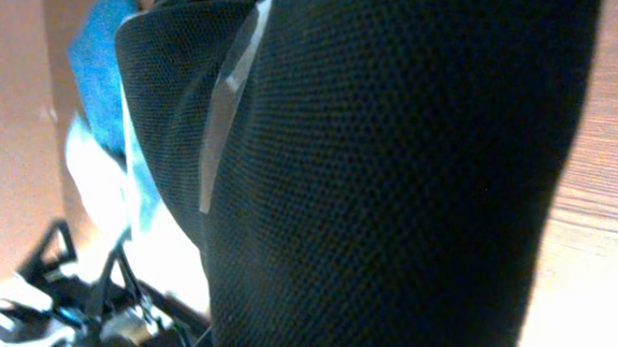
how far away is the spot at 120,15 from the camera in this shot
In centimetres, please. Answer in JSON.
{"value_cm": 55.0}
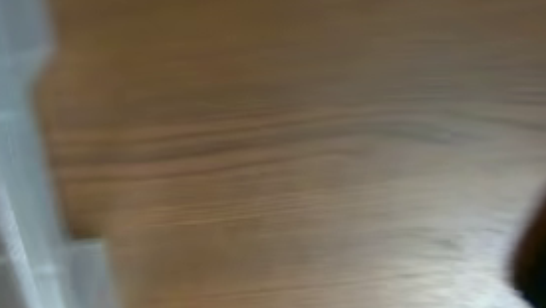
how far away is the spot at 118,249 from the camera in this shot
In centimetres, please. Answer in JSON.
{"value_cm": 34.0}
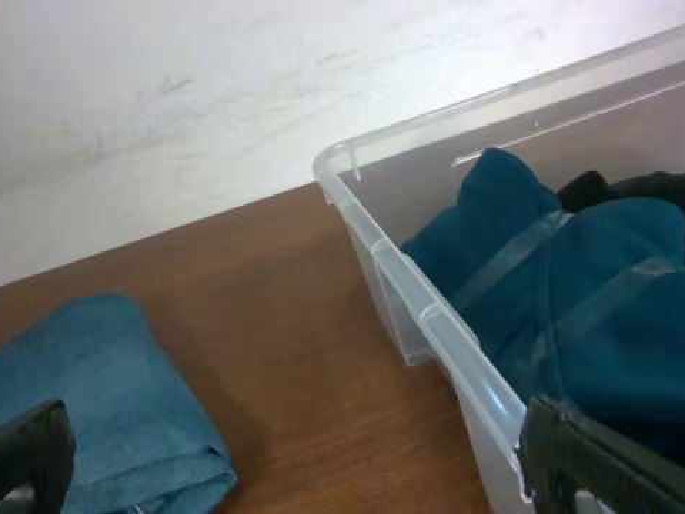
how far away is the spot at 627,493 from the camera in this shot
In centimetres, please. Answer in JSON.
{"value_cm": 6.9}
